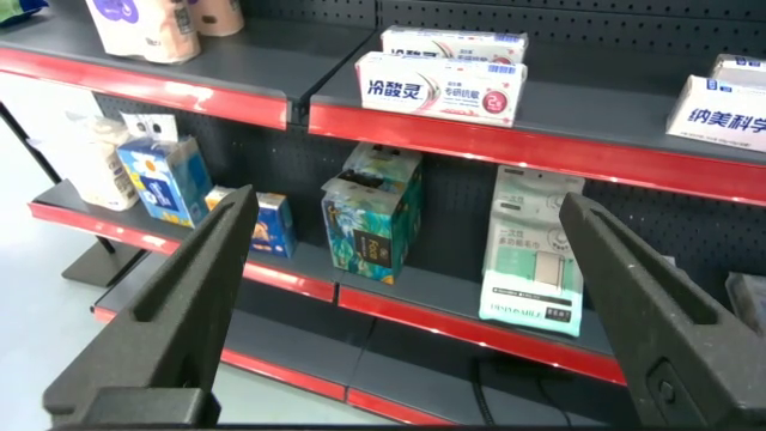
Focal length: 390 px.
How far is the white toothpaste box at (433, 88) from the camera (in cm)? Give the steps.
True span ~ 19.0 cm
Endpoints: (359, 82), (520, 96)
Span in pixels = sqrt((520 - 359)**2 + (96 - 82)**2) = 162 px
Depth = focal length * true span / span in pixels = 390 * 19.0 / 162 = 45.7 cm
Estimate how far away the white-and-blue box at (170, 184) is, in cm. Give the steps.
True span ~ 19.2 cm
Endpoints: (154, 140), (186, 225)
Span in pixels = sqrt((186 - 154)**2 + (225 - 140)**2) = 91 px
Depth = focal length * true span / span in pixels = 390 * 19.2 / 91 = 82.3 cm
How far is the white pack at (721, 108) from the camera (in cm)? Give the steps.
True span ~ 6.1 cm
Endpoints: (715, 143), (727, 83)
Span in pixels = sqrt((727 - 715)**2 + (143 - 83)**2) = 61 px
Depth = focal length * true span / span in pixels = 390 * 6.1 / 61 = 39.0 cm
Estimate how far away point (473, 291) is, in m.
0.760
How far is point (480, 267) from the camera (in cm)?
80.4
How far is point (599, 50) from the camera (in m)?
0.620
